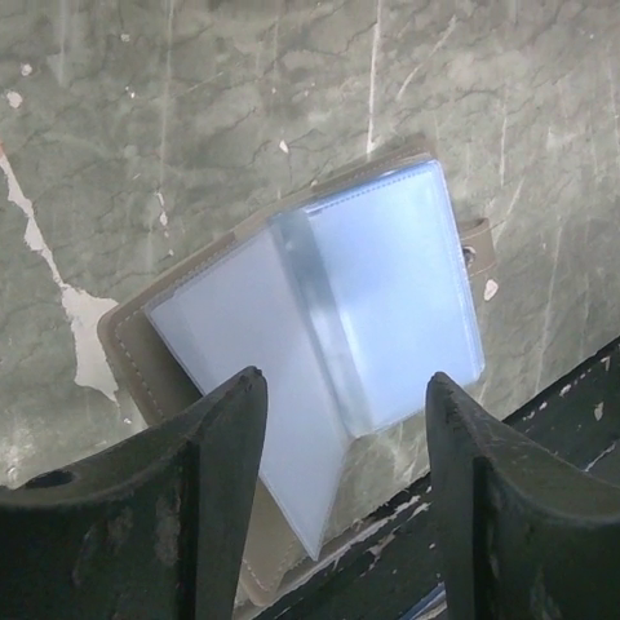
distance from fingertips to the wallet at <279, 278>	55 mm
